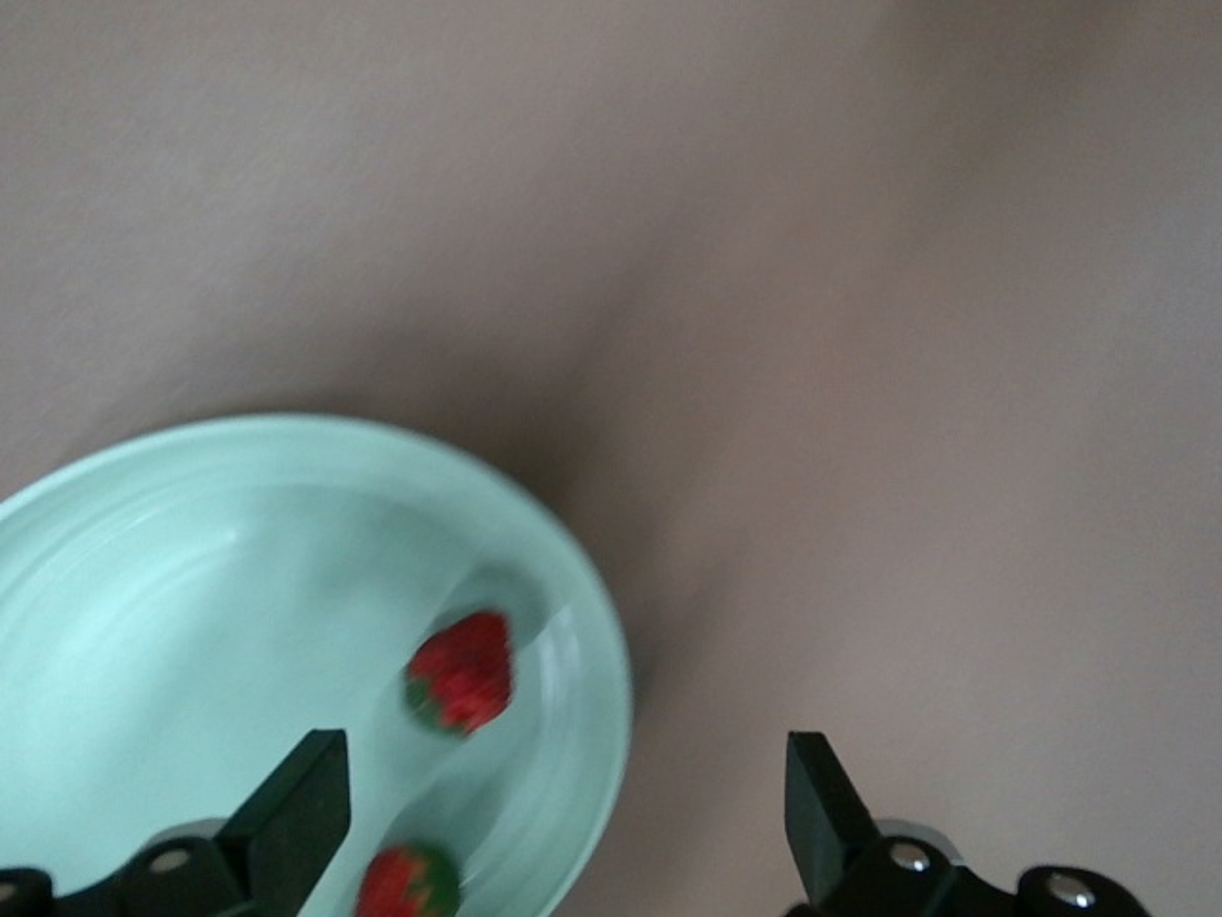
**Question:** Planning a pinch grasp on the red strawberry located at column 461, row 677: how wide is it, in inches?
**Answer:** around 1.3 inches

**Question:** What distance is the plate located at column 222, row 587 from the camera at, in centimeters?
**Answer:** around 21.0 centimeters

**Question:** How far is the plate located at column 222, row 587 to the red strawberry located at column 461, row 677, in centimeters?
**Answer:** around 7.3 centimeters

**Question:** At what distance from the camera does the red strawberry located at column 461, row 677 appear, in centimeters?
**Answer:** around 21.5 centimeters

